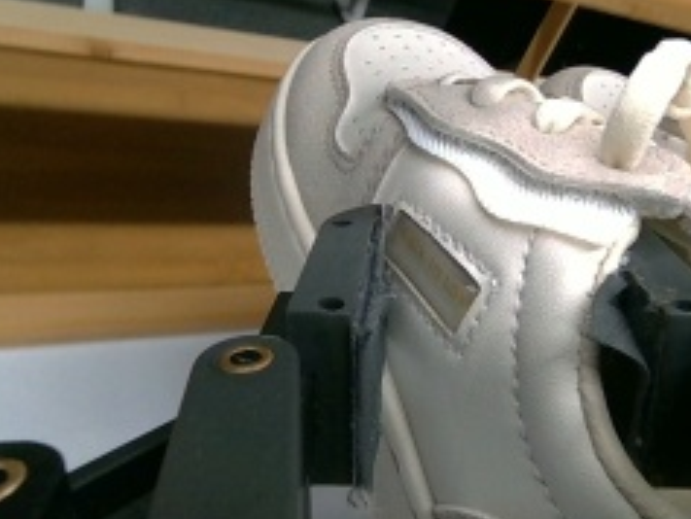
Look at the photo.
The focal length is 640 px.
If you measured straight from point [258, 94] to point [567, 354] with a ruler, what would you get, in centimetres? I get 38 centimetres.
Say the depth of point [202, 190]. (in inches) Estimated at 14 inches.
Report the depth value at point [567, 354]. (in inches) Roughly 3 inches.
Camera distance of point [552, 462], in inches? It's 3 inches away.
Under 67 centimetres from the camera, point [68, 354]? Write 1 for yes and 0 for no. 1
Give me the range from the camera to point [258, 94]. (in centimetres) The camera is 43 centimetres from point [258, 94].
